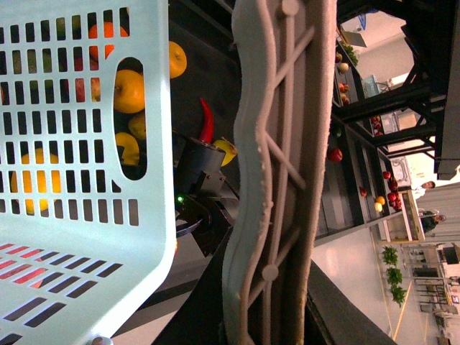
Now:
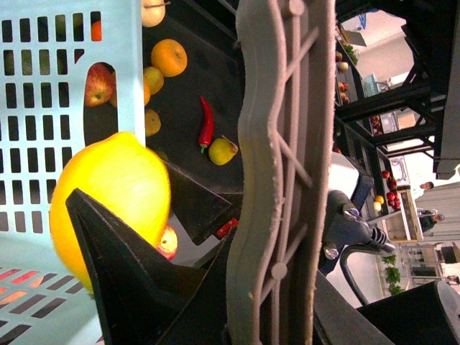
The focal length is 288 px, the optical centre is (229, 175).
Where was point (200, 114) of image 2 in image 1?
[200, 116]
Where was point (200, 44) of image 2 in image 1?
[199, 45]
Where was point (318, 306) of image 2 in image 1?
on the gripper
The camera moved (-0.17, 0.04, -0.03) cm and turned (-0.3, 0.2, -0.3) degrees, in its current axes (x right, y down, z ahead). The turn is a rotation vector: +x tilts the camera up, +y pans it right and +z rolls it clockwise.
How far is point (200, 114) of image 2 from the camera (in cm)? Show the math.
In image 1: (200, 116)
Lens distortion: small
Corrected for the turn = (200, 116) rotated by (0.3, -0.2, 0.3) degrees = (199, 114)
Shift in x = 199 - 200 = -1 px, too small to triangulate
Depth by eye ≈ 76.9 cm
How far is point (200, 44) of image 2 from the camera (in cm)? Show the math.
In image 1: (199, 45)
Lens distortion: small
Corrected for the turn = (199, 45) rotated by (0.3, -0.2, 0.3) degrees = (199, 43)
Shift in x = 199 - 200 = -1 px, too small to triangulate
Depth by eye ≈ 82.9 cm
